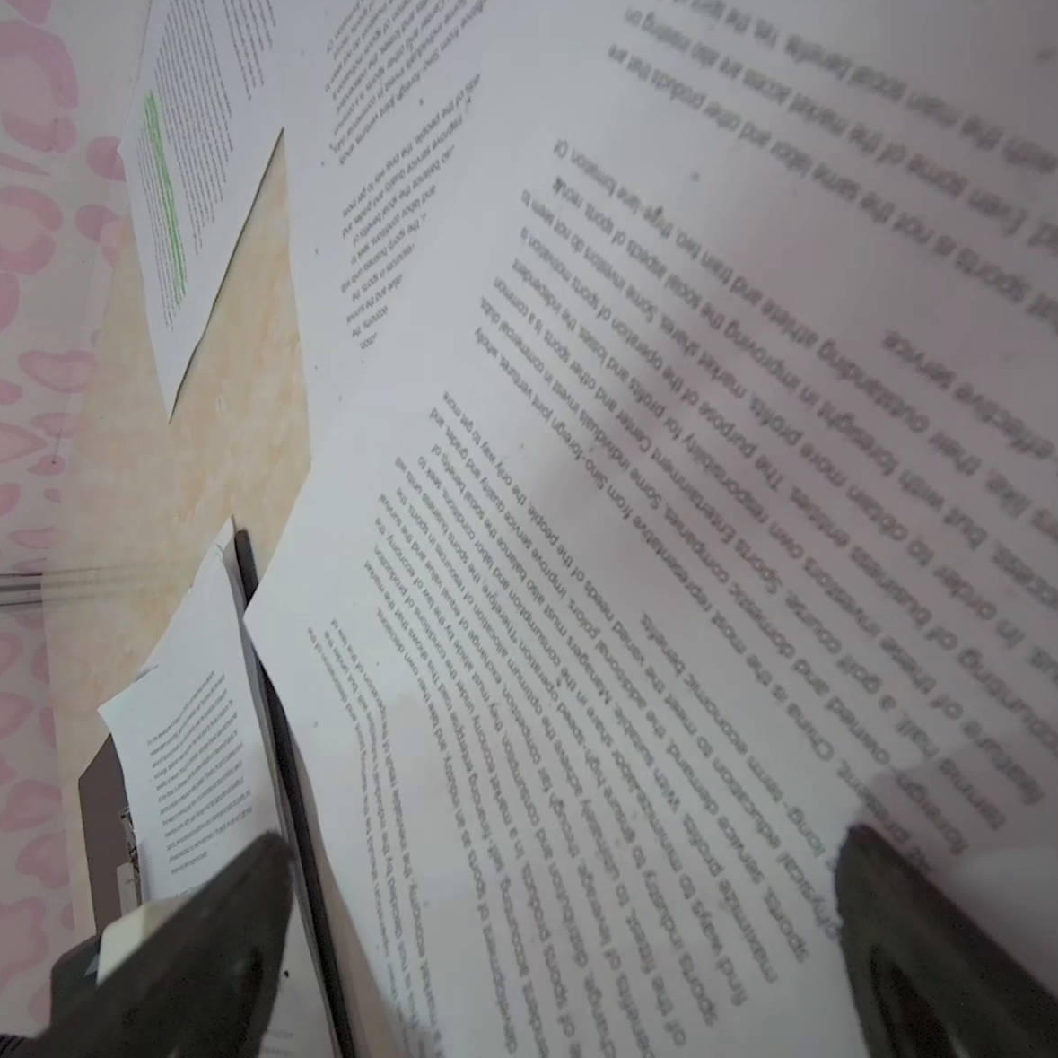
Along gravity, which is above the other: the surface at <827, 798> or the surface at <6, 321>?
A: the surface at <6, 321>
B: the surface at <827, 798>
A: the surface at <6, 321>
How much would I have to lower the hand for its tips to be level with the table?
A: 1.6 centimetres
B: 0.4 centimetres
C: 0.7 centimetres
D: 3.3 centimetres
D: 3.3 centimetres
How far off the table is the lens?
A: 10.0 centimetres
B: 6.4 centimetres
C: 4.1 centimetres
A: 10.0 centimetres
